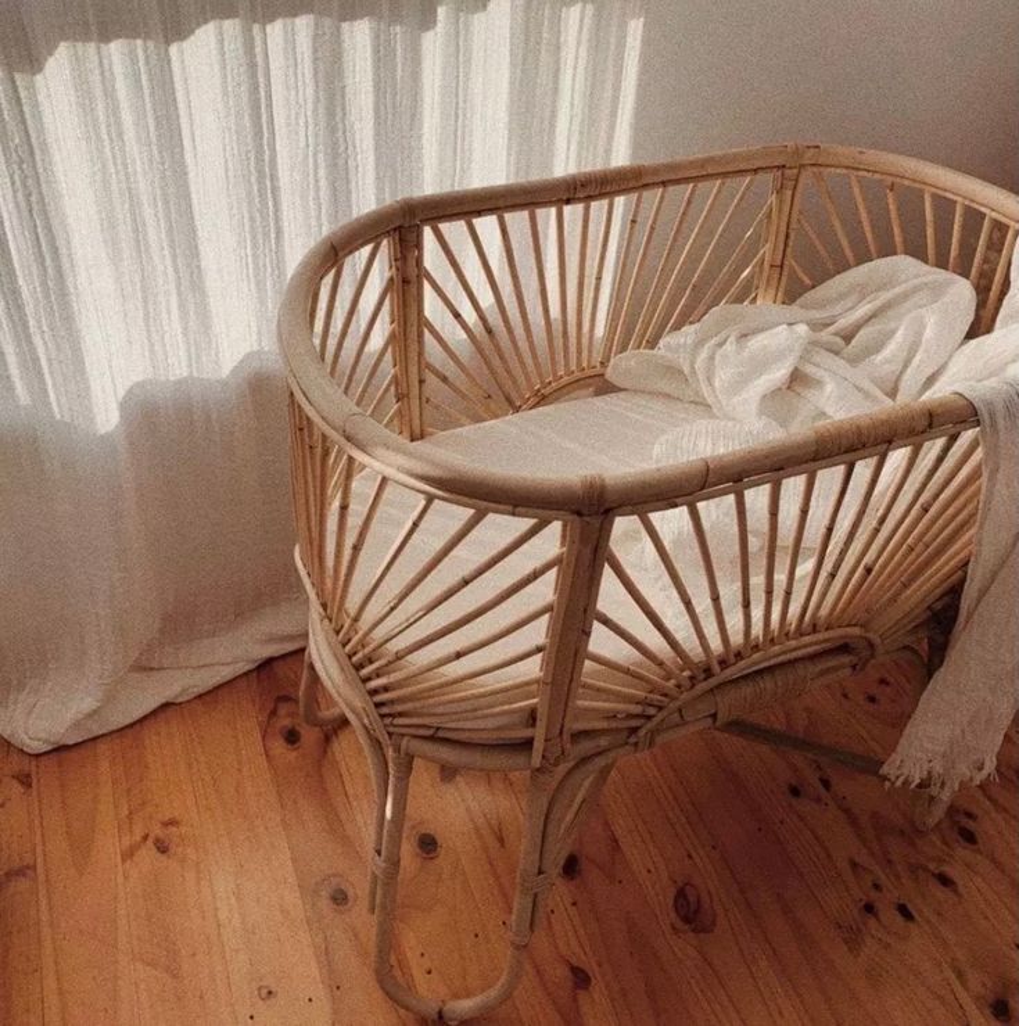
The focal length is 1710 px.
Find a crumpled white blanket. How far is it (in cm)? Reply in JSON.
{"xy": [811, 348], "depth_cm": 181.6}
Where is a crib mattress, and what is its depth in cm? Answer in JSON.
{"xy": [519, 574], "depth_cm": 164.2}
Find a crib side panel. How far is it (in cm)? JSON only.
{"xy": [777, 577], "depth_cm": 161.8}
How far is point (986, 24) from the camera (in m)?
2.13
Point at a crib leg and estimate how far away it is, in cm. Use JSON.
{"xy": [311, 702], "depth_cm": 191.3}
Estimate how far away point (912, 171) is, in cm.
186.4
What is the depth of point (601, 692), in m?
1.53
